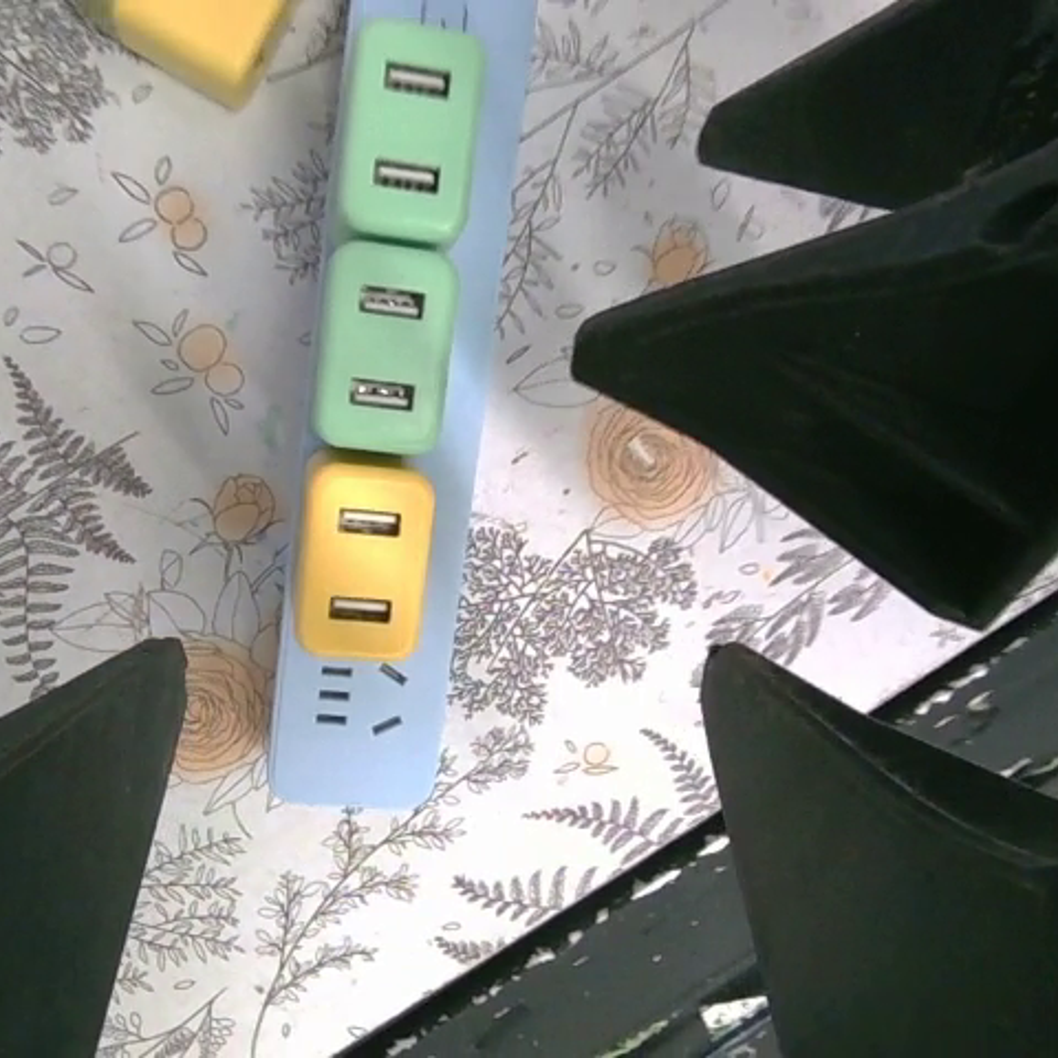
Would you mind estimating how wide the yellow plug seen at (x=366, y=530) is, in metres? approximately 0.026 m
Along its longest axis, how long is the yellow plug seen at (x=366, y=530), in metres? approximately 0.040 m
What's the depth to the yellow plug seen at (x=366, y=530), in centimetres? approximately 19.2 cm
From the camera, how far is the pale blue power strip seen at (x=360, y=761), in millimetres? approximately 245 mm
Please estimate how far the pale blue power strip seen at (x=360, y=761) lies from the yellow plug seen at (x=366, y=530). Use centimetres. approximately 8.0 cm
